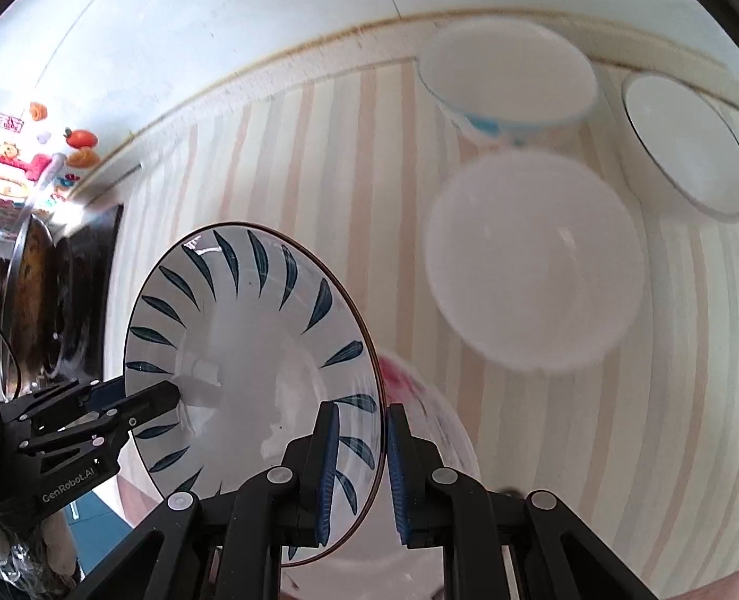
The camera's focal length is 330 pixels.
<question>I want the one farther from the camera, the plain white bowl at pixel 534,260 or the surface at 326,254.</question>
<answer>The surface at 326,254</answer>
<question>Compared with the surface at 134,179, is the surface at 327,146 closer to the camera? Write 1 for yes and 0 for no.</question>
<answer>1</answer>
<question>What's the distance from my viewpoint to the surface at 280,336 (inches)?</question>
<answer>6.3 inches</answer>
